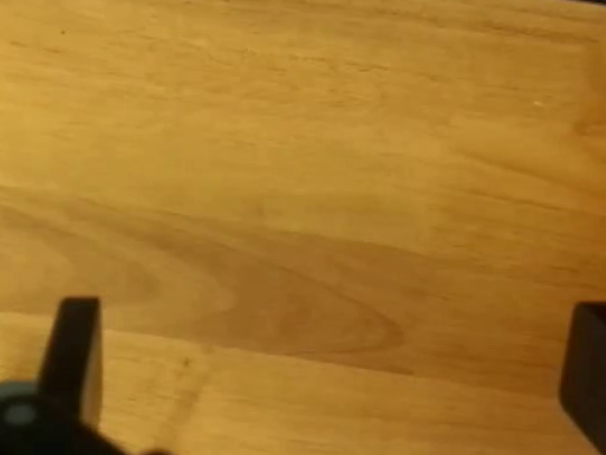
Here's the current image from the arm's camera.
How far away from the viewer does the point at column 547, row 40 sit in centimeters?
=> 46.9 cm
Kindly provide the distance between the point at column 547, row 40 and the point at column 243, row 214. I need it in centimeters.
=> 17.9 cm
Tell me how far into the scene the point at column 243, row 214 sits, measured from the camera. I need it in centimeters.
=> 47.9 cm
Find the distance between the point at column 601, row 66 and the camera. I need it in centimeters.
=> 47.7 cm
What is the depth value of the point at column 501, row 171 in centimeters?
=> 48.8 cm
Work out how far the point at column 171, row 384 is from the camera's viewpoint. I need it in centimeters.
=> 50.6 cm
